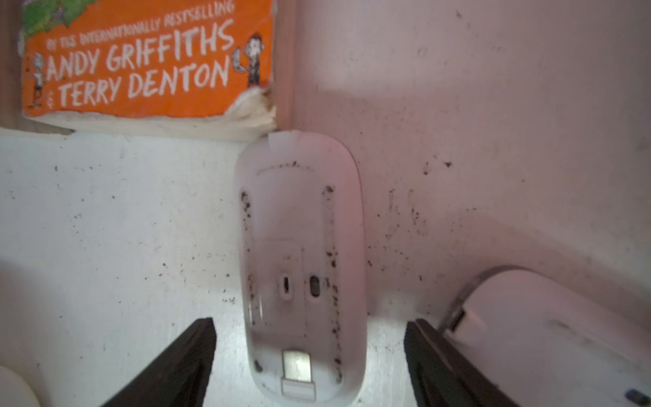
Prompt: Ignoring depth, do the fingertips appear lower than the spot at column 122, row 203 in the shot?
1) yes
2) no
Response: 1

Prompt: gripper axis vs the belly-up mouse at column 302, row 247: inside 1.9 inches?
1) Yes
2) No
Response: 1

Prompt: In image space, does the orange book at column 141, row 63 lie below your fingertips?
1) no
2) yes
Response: 1

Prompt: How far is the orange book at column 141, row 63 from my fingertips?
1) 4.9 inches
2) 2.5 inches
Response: 1

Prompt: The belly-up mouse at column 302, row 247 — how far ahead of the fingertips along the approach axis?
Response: 0.3 inches

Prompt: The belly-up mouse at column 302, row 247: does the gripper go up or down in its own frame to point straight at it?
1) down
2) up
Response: 2

